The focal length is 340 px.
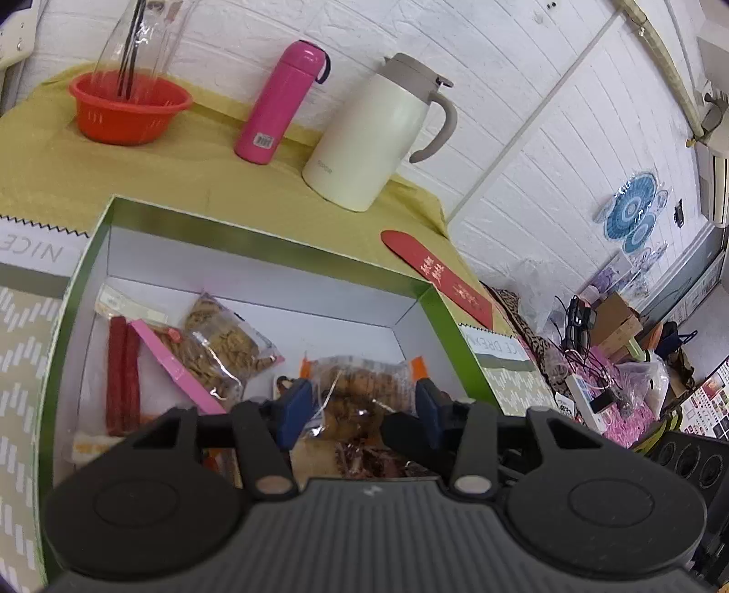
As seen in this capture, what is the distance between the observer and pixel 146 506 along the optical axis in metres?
0.044

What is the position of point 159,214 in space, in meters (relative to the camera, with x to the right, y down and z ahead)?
(-0.135, -0.055, 0.175)

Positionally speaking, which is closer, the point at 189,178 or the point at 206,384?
the point at 206,384

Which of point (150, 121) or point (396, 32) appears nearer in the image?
point (150, 121)

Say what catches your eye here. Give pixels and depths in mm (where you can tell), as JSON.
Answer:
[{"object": "green-rimmed cardboard box", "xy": [255, 237], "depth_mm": 215}, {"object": "bench", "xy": [41, 174]}]

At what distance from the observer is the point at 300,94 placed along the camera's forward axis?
408mm

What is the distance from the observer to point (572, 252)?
1.013 metres

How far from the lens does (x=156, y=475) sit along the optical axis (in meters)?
0.053

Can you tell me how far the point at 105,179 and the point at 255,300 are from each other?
21.5cm

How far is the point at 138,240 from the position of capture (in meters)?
0.179

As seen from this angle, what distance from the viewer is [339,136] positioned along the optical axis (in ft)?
1.505

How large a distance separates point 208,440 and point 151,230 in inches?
6.30

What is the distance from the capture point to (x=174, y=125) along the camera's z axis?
384 millimetres

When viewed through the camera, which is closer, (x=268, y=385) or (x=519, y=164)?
(x=268, y=385)

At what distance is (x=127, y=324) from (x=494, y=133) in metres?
0.705

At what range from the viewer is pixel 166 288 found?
215mm

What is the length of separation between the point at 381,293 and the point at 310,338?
7.4cm

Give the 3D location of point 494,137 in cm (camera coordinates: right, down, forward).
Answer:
(24.9, -34.9, 62.4)
